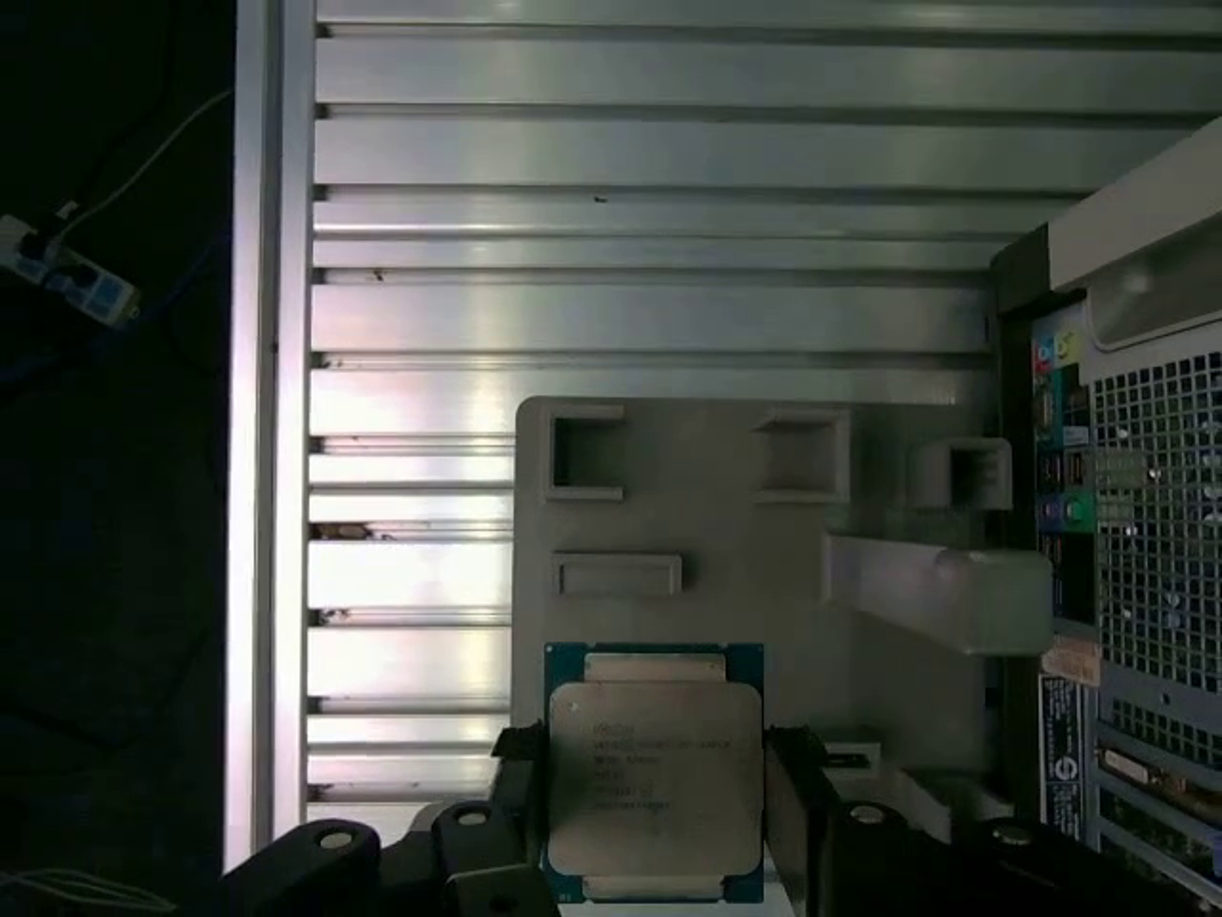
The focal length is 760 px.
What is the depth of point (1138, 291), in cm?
28.8
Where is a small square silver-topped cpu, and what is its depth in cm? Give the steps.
Location: (655, 768)
Edge pixels: (655, 875), (657, 682)
Size in the image = sqrt((657 - 655)**2 + (875 - 682)**2) = 193 px
Actual size ~ 3.6 cm
Depth = focal length * actual size / size in the image = 760 * 3.6 / 193 = 14.2 cm
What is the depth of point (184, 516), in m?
1.138
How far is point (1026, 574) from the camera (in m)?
0.208
